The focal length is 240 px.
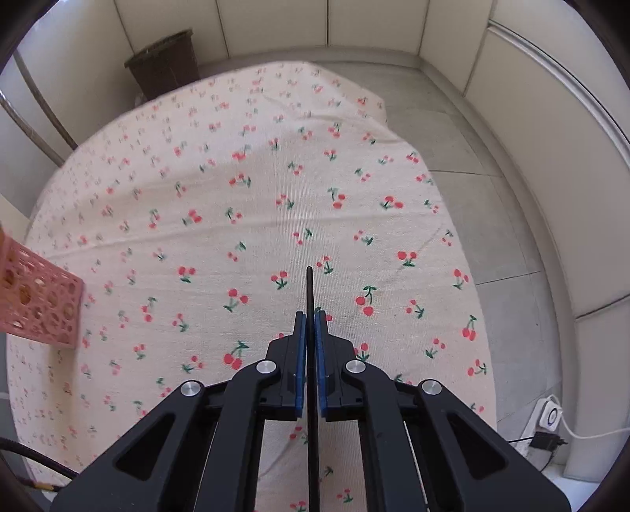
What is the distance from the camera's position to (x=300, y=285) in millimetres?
148

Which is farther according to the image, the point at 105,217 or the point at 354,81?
the point at 354,81

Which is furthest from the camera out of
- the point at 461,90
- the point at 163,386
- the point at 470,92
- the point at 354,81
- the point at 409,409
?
the point at 354,81

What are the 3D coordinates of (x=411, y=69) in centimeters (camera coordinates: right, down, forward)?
(45.9, -87.4, 78.0)

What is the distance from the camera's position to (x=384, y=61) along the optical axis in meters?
0.76

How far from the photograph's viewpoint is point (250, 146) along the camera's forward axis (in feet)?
0.61

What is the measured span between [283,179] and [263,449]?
0.19 m

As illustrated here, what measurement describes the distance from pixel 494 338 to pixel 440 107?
0.77m

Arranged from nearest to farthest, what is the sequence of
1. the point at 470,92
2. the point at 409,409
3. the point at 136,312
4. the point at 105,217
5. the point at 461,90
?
the point at 409,409
the point at 136,312
the point at 105,217
the point at 470,92
the point at 461,90

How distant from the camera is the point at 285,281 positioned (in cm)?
14.9

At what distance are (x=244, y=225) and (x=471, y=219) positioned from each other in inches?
20.22

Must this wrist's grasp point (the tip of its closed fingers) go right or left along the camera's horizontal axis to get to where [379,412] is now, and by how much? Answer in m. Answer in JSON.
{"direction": "right", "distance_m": 0.018}

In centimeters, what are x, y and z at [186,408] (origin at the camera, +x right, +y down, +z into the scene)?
(-3.6, 4.3, 5.4)

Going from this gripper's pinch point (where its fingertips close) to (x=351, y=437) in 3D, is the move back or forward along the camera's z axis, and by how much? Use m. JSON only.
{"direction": "back", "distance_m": 0.018}

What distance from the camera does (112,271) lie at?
0.514 feet

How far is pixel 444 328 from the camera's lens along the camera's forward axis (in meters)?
0.13

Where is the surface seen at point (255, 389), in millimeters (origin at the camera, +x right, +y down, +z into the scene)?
(-17, 40, 66)

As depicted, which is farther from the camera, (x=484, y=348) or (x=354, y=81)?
(x=354, y=81)

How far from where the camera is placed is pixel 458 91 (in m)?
0.58

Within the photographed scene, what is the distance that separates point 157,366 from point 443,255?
0.694ft

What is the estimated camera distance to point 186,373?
0.417 feet

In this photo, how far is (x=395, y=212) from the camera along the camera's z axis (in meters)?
0.17

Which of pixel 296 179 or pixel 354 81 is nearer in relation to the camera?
pixel 296 179

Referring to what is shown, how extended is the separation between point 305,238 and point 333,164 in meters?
0.07

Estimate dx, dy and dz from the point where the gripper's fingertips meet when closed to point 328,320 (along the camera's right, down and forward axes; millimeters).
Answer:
(9, -1, 10)

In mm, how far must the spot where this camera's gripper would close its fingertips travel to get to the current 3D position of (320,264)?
42

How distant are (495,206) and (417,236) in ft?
1.72
